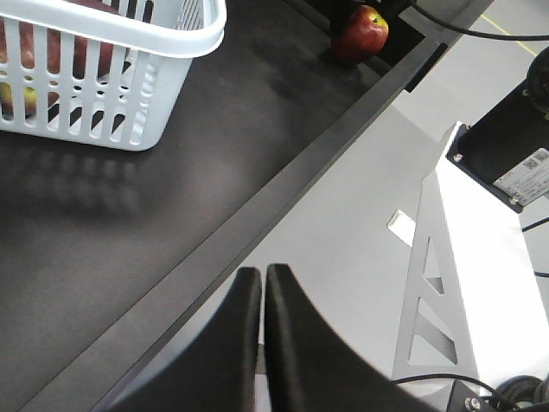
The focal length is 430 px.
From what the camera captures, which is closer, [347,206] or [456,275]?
[456,275]

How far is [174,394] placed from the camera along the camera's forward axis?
0.205ft

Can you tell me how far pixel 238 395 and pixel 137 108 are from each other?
1.014ft

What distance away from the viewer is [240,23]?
607 mm

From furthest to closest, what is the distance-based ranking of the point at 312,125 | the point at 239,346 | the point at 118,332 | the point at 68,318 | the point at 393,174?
1. the point at 393,174
2. the point at 312,125
3. the point at 68,318
4. the point at 118,332
5. the point at 239,346

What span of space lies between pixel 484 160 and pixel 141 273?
34.3 cm

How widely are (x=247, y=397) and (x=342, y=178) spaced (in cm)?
160.9

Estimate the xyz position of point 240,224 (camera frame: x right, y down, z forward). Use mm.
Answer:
(-25, 14, 321)

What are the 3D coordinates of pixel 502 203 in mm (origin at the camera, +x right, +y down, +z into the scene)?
(233, -3, 444)

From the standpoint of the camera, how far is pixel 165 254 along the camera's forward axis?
354 mm

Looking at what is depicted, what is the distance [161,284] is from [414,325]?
29.3 cm

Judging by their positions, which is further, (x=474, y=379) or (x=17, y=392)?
(x=474, y=379)

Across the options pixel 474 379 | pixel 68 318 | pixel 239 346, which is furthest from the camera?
pixel 474 379

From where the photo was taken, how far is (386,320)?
1.302 m

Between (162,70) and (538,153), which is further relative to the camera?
(538,153)

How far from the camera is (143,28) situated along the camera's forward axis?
264 mm

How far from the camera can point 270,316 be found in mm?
99

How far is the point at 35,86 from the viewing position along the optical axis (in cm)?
30.5

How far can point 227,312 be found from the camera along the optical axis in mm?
91

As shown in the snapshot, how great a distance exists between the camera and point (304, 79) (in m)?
0.586

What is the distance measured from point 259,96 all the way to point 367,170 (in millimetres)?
1230

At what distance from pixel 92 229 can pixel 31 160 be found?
0.082 m

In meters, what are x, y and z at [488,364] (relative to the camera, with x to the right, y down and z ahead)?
(0.164, 0.122, 0.339)
